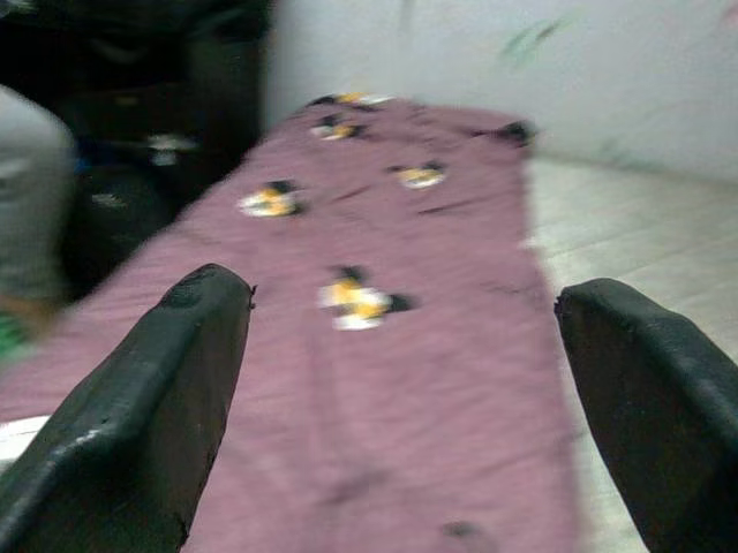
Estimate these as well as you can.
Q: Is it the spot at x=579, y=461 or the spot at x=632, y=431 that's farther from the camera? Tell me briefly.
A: Probably the spot at x=579, y=461.
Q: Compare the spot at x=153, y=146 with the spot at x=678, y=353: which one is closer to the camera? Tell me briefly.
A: The spot at x=678, y=353 is nearer.
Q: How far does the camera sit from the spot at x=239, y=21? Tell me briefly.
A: Maybe 0.976 metres.
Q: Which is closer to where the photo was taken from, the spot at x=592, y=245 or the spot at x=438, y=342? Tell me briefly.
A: The spot at x=438, y=342, I think.
